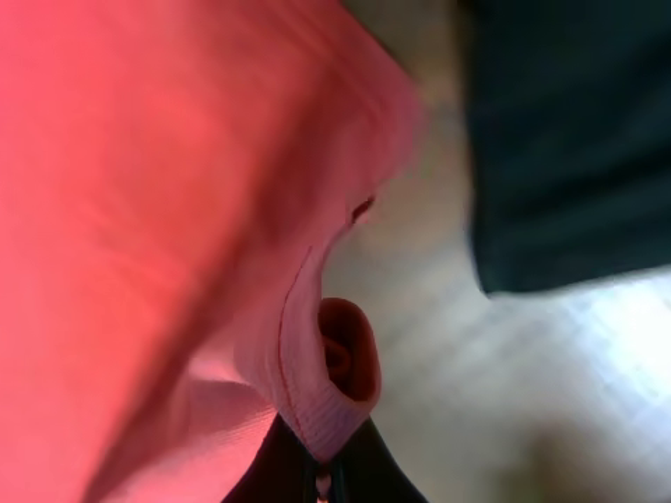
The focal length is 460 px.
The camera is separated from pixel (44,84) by 22.0 centimetres.
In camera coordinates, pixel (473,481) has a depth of 22.5 centimetres.
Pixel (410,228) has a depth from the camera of 19.0 centimetres.
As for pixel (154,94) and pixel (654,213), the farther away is pixel (154,94).
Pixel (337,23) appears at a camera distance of 17.2 centimetres.
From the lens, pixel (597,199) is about 16.0 centimetres away.
